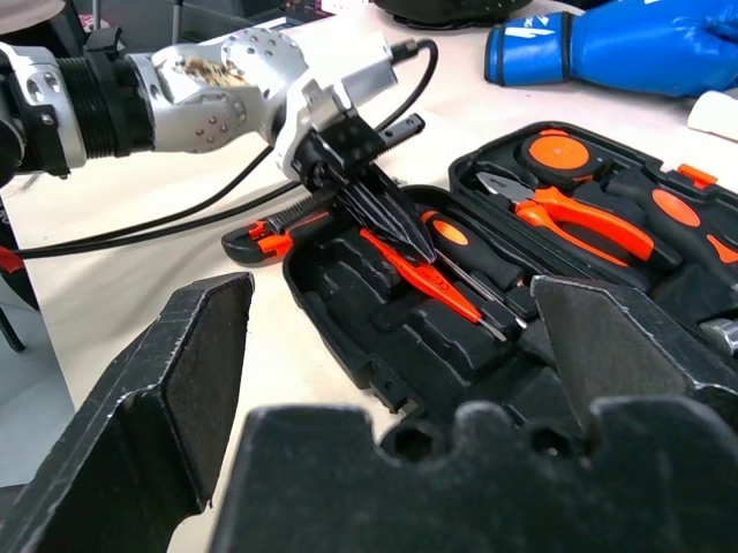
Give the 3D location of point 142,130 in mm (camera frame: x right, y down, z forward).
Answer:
(-125, -82, 256)

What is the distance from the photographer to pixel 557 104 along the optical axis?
0.461 m

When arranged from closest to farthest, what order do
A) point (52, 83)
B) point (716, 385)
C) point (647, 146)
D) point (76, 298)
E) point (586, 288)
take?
point (716, 385) < point (586, 288) < point (52, 83) < point (76, 298) < point (647, 146)

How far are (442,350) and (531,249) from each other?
90 millimetres

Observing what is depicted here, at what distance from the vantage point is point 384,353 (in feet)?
0.859

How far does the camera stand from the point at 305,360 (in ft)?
0.873

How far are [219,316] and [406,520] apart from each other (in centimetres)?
5.0

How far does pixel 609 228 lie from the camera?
0.297 metres

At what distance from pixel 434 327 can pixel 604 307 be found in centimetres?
18.5

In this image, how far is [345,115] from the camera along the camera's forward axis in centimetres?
27.0

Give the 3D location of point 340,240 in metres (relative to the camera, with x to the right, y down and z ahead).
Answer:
(-0.016, -0.023, 0.308)

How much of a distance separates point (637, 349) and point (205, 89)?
26.2 cm

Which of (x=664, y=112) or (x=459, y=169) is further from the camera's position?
(x=664, y=112)

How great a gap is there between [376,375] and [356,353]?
1.8 cm

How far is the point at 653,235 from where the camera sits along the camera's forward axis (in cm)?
29.2

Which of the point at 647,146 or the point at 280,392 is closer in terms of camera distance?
the point at 280,392

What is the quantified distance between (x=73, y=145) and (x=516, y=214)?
0.271m

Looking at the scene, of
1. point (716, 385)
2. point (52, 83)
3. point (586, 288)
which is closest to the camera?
point (716, 385)

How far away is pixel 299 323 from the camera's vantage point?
0.936 feet

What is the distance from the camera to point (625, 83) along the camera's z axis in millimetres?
447

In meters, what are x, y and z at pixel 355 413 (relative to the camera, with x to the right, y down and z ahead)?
(-0.001, 0.016, 0.053)

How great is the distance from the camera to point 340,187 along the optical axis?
0.290m

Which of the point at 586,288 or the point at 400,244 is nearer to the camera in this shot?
the point at 586,288
